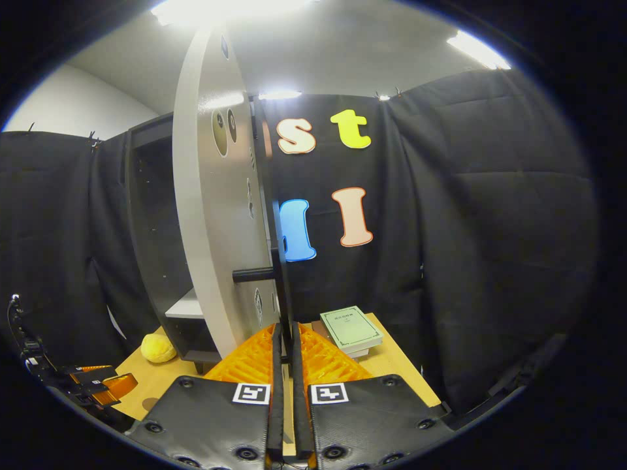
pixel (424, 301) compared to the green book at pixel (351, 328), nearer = the green book at pixel (351, 328)
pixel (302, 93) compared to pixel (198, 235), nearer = pixel (198, 235)
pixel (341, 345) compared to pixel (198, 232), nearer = pixel (198, 232)
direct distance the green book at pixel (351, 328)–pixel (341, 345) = 107 mm
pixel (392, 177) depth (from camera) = 991 mm
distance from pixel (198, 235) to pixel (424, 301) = 1121 mm
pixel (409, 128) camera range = 899 mm
